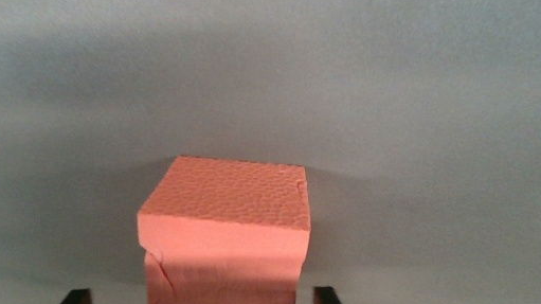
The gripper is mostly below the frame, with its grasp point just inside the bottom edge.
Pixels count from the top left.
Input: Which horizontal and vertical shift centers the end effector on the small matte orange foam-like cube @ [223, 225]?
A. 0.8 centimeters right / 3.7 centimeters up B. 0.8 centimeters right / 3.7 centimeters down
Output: A.
